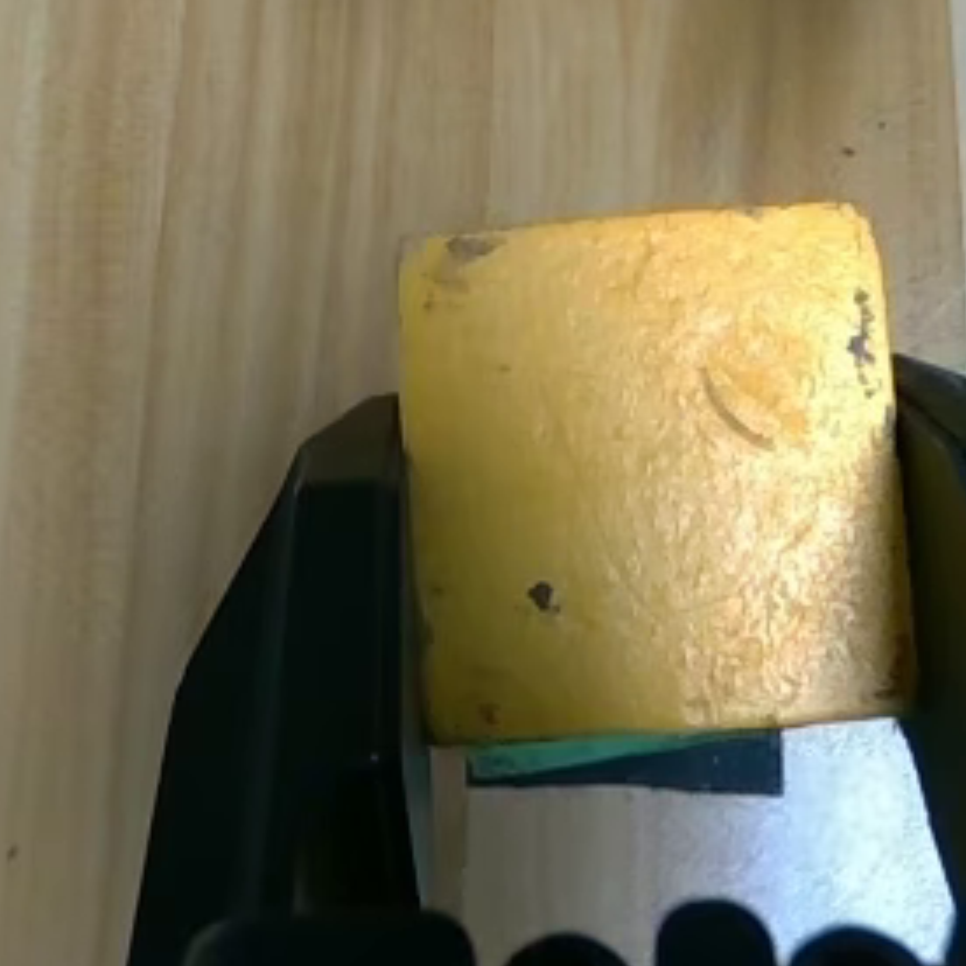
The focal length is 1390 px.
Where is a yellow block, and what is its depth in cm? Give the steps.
Pixel: (645, 400)
Edges: (632, 220), (672, 729)
Size in the image = sqrt((672 - 632)**2 + (729 - 220)**2) = 511 px
Actual size ~ 4.1 cm
Distance from the camera = focal length * actual size / size in the image = 1390 * 4.1 / 511 = 11.2 cm
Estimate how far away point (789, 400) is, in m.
0.110
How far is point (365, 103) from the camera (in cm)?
24.2
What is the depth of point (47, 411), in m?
0.233
